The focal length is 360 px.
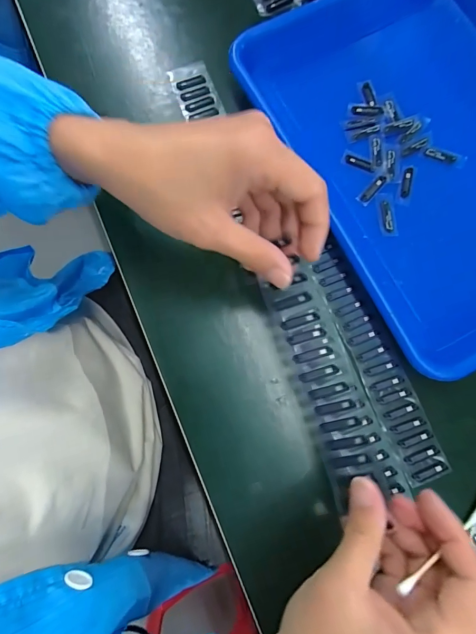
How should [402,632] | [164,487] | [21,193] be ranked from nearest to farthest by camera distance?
1. [402,632]
2. [21,193]
3. [164,487]

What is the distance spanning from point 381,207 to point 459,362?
0.455ft

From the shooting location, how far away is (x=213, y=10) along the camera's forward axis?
353 mm

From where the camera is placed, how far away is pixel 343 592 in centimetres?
19.6

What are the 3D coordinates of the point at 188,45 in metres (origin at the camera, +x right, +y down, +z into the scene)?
(-0.049, -0.268, 0.349)

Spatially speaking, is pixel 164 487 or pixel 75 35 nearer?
pixel 75 35

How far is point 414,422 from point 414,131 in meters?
0.249

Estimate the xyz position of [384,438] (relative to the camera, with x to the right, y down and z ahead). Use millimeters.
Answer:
(112, 93, 277)

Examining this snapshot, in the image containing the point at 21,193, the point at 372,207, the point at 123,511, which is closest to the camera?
the point at 21,193

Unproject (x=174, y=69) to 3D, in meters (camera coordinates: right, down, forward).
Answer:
(-0.061, -0.236, 0.339)

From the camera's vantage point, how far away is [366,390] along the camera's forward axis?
285 millimetres

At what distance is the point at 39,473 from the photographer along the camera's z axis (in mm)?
260

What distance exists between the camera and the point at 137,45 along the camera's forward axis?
0.343 metres

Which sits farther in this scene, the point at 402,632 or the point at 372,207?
the point at 372,207

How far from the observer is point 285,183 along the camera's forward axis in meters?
0.193

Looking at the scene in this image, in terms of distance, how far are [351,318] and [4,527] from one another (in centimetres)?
28.4

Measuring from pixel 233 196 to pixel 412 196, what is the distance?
0.193 m

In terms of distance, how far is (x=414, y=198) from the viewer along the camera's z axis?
309 mm

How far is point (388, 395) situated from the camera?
284 mm

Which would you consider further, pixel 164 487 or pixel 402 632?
pixel 164 487

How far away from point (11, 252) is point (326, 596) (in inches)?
19.19

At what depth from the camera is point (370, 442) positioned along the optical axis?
10.97 inches
